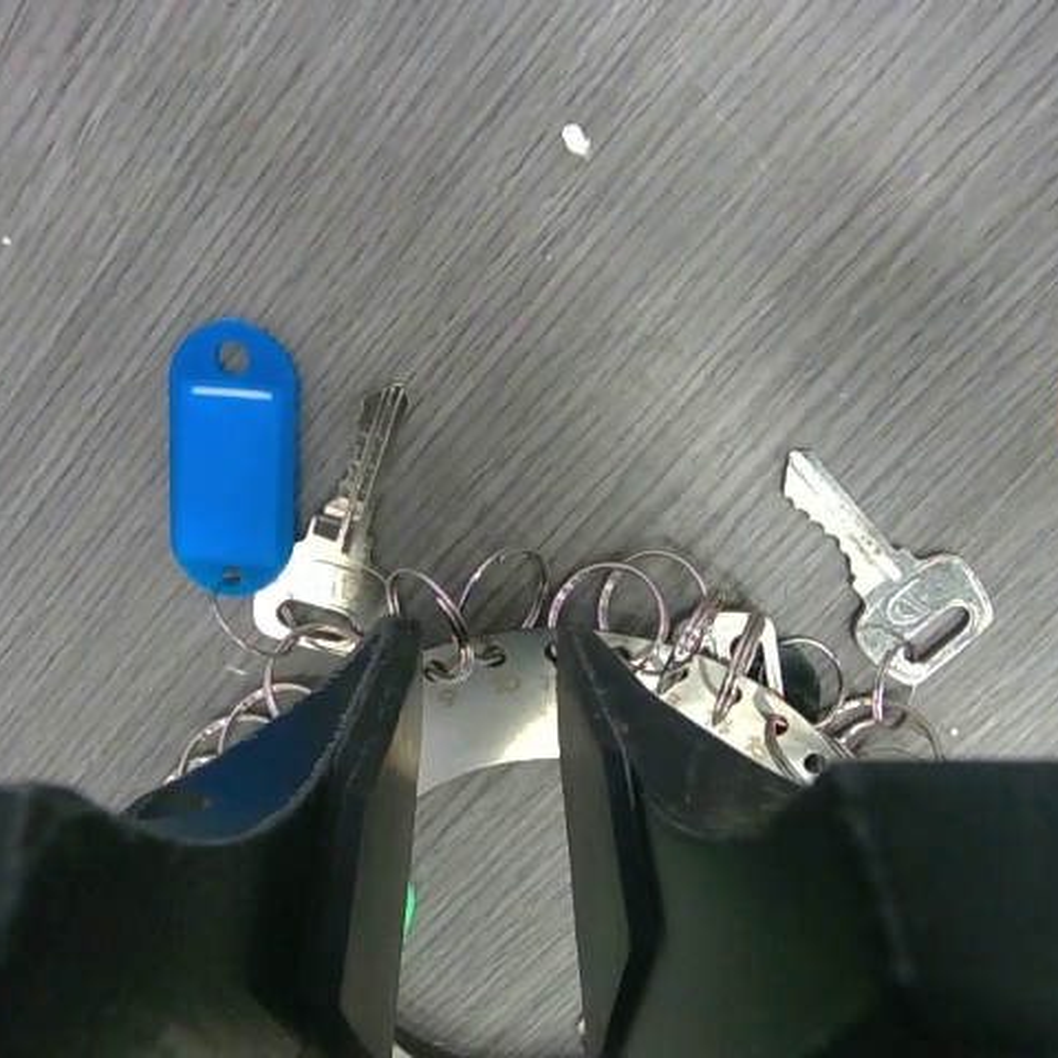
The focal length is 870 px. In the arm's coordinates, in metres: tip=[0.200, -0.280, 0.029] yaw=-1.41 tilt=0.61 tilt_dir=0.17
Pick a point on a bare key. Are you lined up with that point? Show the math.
Bare key: pixel (913, 596)
Going straight down, the gripper lands at: (488, 610)
Offset right in the image ≈ 0.080 m
Offset up in the image ≈ 0.002 m
Image right, in the arm's axes = (cos(yaw), sin(yaw)) = (cos(-1.41), sin(-1.41)) = (0.160, -0.987)
Image up, in the arm's axes = (-sin(yaw), cos(yaw)) = (0.987, 0.160)
Move = offset right * image right + offset up * image up = 0.080 * (0.160, -0.987) + 0.002 * (0.987, 0.160) = (0.015, -0.079) m
Target = tip + move = (0.200, -0.280) + (0.015, -0.079) = (0.215, -0.359) m
Distance to move = sqrt(0.015^2 + (-0.079)^2) = 0.080 m
Lined up (within 0.02 m)? 0.080 >= 0.02, so no
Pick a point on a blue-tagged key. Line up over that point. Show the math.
Blue-tagged key: pixel (232, 380)
Going straight down, the gripper lands at: (488, 610)
Offset right in the image ≈ -0.043 m
Offset up in the image ≈ 0.043 m
Image right, in the arm's axes = (cos(yaw), sin(yaw)) = (cos(-1.41), sin(-1.41)) = (0.160, -0.987)
Image up, in the arm's axes = (-sin(yaw), cos(yaw)) = (0.987, 0.160)
Move = offset right * image right + offset up * image up = -0.043 * (0.160, -0.987) + 0.043 * (0.987, 0.160) = (0.036, 0.049) m
Target = tip + move = (0.200, -0.280) + (0.036, 0.049) = (0.236, -0.231) m
Distance to move = sqrt(0.036^2 + 0.049^2) = 0.061 m
Lined up before the move (within 0.02 m)? 0.061 >= 0.02, so no
